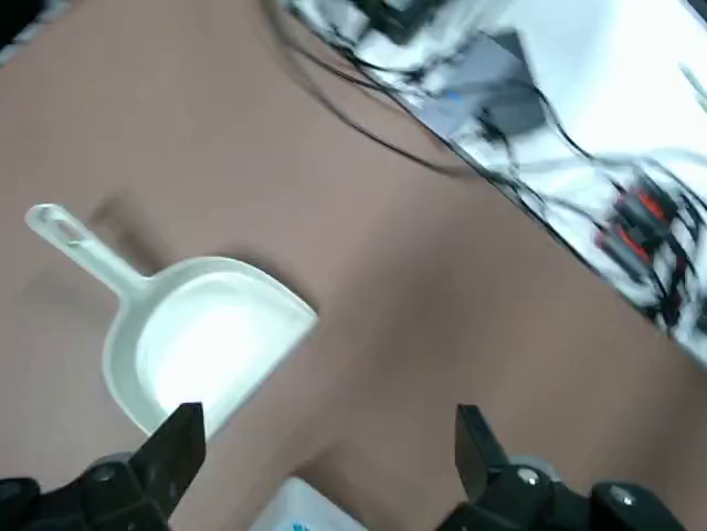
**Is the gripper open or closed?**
The gripper is open.

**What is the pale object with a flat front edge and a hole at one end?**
It looks like a dustpan.

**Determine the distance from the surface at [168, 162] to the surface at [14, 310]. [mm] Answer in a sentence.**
The distance from the surface at [168, 162] to the surface at [14, 310] is 250 mm.

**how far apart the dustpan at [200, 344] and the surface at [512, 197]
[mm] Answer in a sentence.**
The dustpan at [200, 344] and the surface at [512, 197] sit about 469 mm from each other.

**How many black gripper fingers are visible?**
Two.

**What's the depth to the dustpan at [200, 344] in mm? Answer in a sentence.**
The dustpan at [200, 344] has a depth from the camera of 531 mm.

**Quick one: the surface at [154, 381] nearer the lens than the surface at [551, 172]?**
yes

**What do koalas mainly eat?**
Koalas mainly eat eucalyptus leaves.

